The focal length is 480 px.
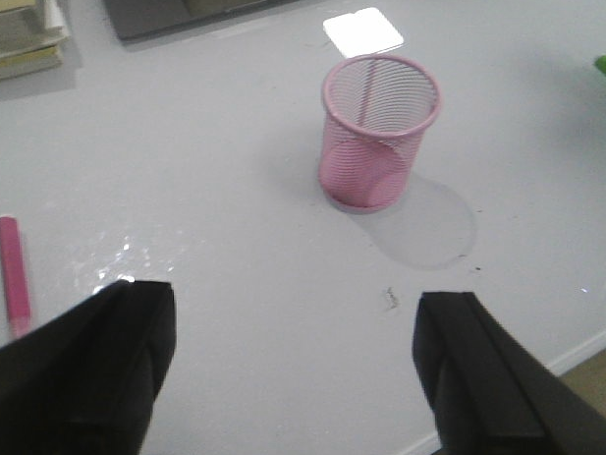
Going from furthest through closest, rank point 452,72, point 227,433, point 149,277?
point 452,72 → point 149,277 → point 227,433

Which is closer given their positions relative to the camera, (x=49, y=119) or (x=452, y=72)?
(x=49, y=119)

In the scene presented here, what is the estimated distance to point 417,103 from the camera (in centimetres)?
37.7

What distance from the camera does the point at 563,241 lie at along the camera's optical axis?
0.405m

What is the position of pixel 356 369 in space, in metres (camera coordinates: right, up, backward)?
(0.037, -0.099, -0.345)

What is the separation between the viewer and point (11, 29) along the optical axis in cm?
46.1

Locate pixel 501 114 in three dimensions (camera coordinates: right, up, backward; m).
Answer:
(0.199, 0.113, -0.482)

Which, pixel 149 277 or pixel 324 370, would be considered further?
pixel 149 277

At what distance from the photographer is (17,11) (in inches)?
17.65

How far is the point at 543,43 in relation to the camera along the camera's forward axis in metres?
0.544

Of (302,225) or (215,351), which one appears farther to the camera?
(302,225)

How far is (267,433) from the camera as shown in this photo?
0.322 m

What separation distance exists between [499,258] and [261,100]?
269 millimetres

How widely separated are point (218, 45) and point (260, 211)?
0.230 meters

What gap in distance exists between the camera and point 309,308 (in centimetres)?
36.8

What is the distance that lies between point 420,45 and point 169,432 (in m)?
0.458

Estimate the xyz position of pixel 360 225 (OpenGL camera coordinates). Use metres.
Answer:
(0.049, 0.002, -0.408)

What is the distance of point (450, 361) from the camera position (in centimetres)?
8.9

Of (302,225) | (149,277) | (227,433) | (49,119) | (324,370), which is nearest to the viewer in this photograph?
(227,433)

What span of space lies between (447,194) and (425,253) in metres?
0.066

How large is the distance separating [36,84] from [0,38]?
51 millimetres

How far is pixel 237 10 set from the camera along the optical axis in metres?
0.555

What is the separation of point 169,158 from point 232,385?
0.708 ft
